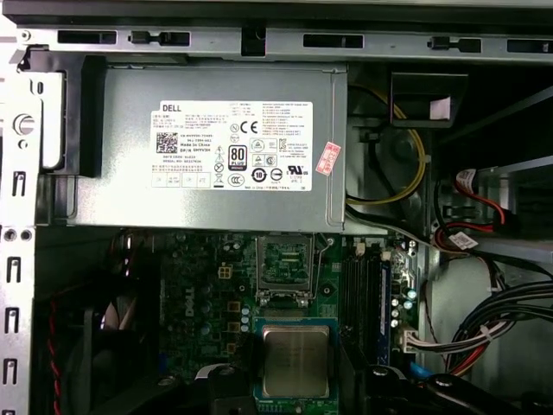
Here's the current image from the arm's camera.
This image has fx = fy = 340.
Tell me the distance from the camera to the open socket seen at (285, 262). [metres] A rough figure will do.
Answer:
0.30 m.
Of pixel (403, 363) and pixel (428, 57), which one is farther from the camera?
Answer:
Pixel (403, 363).
What depth would a depth sensor at the camera report for the large grey power supply seen at (208, 147) (metres)? A rough figure will do.
Answer:
0.16 m.
Distance between pixel (428, 57) and the open socket seen at (285, 262) please
[metres] A rough figure will do.
Answer:
0.20 m.
camera to pixel (445, 397) distance pls
[metres] A rough figure will do.
Answer:
0.10 m.
Find the distance between pixel (287, 22) and the large grey power supply seen at (208, 147). [metres] A rough figure will do.
Answer:
0.07 m.
